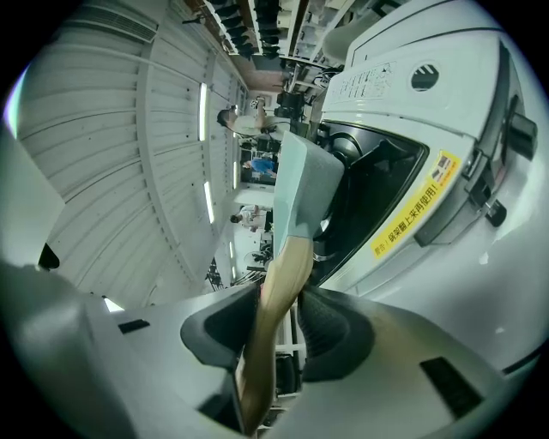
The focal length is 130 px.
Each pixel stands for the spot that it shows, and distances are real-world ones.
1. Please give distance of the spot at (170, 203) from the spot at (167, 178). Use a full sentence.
The spot at (170, 203) and the spot at (167, 178) sit about 0.52 metres from each other.
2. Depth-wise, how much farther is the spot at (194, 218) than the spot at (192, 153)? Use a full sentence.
Compared with the spot at (192, 153), the spot at (194, 218) is farther from the lens by 0.63 metres.
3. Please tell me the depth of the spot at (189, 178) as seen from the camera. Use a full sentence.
The distance from the camera to the spot at (189, 178) is 2.81 metres.
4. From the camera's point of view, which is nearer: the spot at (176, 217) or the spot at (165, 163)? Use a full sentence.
Looking at the spot at (176, 217) and the spot at (165, 163), what sits nearer the lens is the spot at (165, 163).
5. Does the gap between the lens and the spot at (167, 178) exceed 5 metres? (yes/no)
No
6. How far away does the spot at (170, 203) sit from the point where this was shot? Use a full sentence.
Seen from the camera, the spot at (170, 203) lies at a depth of 2.26 metres.
